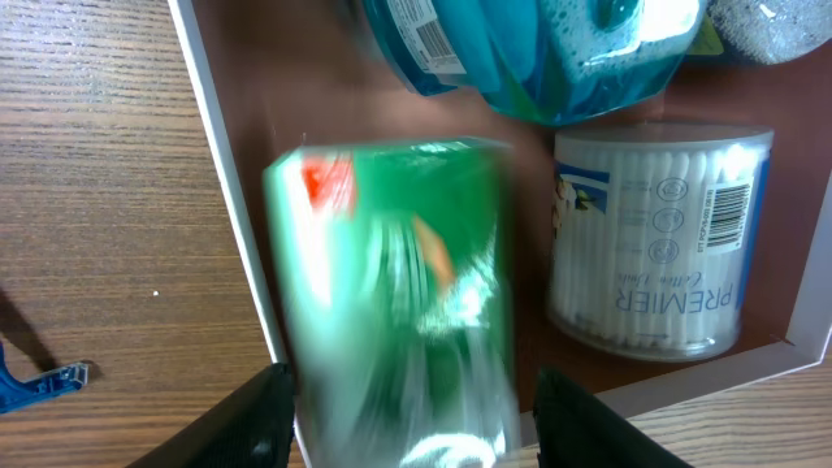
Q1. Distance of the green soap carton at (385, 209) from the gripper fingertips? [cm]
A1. 4.0

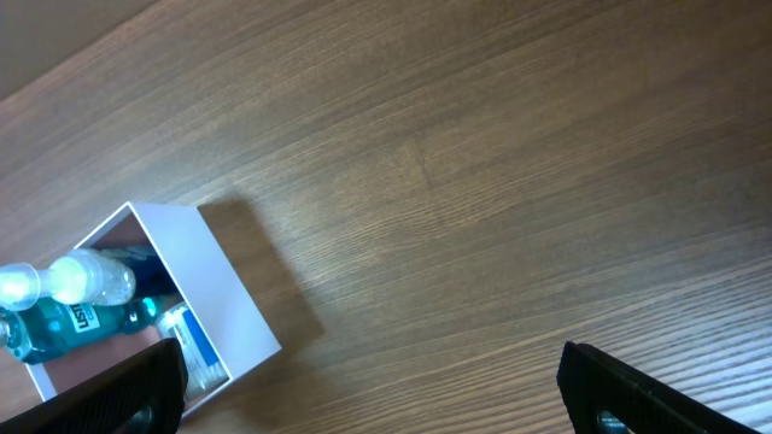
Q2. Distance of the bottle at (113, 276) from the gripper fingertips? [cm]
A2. 36.0

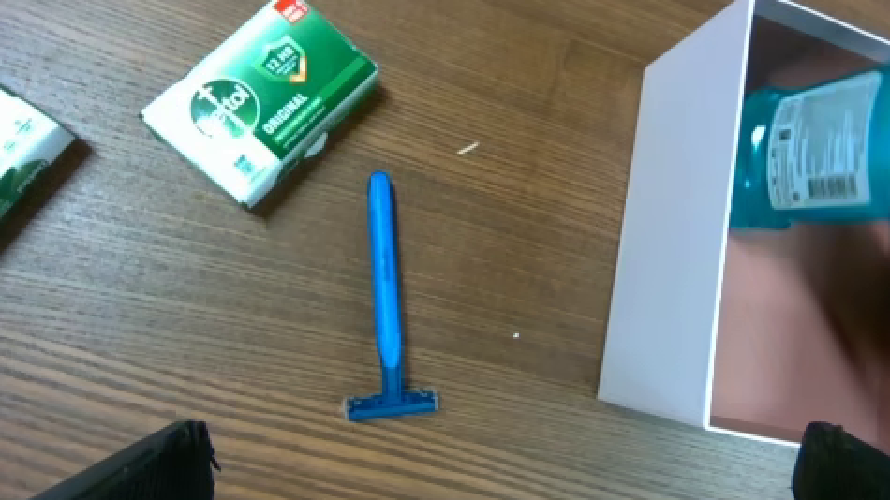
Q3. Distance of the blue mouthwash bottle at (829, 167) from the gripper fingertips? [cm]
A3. 23.0

